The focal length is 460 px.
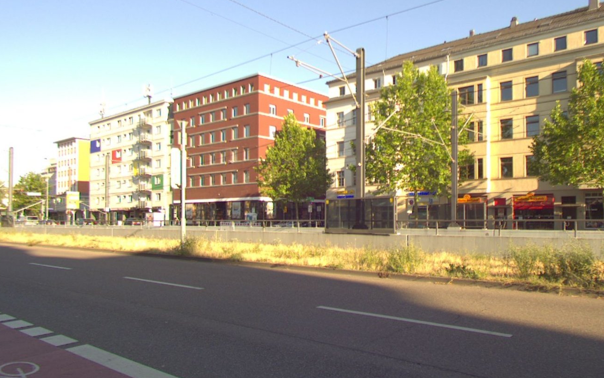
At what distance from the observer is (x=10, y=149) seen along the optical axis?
135 ft

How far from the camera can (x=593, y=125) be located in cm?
2945

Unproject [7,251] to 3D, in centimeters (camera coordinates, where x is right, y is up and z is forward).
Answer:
(-1291, -270, 2152)

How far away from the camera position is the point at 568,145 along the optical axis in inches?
1249

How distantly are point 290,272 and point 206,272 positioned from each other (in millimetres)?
2133

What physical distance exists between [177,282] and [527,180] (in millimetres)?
36742

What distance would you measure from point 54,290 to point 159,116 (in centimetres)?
7516

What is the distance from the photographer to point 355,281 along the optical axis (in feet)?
31.7

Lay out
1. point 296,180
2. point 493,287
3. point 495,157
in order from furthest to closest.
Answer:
1. point 296,180
2. point 495,157
3. point 493,287

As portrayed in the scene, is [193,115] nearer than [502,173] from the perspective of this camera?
No

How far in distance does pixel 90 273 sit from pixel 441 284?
8.93 meters

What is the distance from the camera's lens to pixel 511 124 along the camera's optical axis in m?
40.7

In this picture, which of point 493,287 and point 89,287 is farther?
point 89,287

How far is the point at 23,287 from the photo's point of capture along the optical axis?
10241 mm

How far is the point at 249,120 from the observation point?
6520cm

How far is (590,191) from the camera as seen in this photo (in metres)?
35.8

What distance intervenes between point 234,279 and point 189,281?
963mm

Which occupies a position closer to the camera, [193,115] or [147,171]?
[193,115]

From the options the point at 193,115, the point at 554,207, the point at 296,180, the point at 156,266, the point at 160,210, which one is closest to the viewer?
the point at 156,266

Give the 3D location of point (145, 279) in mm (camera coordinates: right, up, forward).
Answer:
(-3556, -2013, 10866)

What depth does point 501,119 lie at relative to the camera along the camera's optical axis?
4119 centimetres

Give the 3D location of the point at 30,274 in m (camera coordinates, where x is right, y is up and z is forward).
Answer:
(-6.97, -2.15, 12.54)

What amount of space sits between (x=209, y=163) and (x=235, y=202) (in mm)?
8585
